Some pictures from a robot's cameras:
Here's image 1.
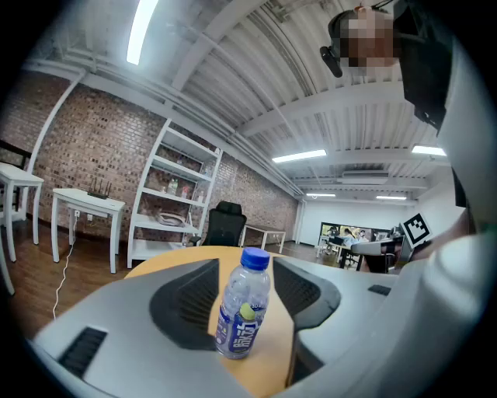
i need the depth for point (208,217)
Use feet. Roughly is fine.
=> 8 feet
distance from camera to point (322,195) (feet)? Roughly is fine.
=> 14 feet
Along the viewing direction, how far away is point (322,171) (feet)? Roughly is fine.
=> 11 feet
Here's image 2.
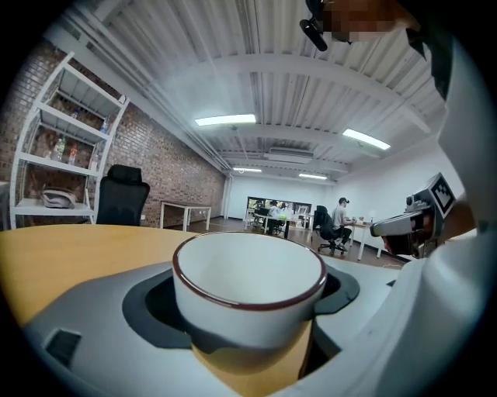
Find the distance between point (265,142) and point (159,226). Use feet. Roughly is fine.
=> 12 feet
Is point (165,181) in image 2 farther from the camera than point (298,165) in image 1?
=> No
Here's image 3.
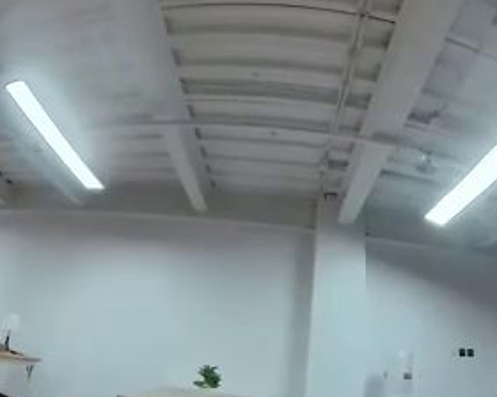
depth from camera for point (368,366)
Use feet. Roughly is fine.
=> 6 feet
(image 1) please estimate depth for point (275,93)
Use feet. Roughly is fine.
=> 5 feet
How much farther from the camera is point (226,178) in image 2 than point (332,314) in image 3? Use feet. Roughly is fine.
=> 11 feet
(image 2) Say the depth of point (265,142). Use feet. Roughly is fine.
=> 11 feet
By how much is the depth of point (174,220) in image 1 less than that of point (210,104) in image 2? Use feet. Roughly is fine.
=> 2 feet
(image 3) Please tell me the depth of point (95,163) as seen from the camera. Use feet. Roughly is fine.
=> 10 feet
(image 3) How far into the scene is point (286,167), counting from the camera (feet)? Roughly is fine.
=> 8 feet
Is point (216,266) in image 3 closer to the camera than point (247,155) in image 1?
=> Yes
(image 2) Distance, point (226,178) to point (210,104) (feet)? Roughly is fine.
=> 12 feet
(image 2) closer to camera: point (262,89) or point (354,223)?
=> Point (262,89)
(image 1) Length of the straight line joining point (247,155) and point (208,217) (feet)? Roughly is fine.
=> 6 feet
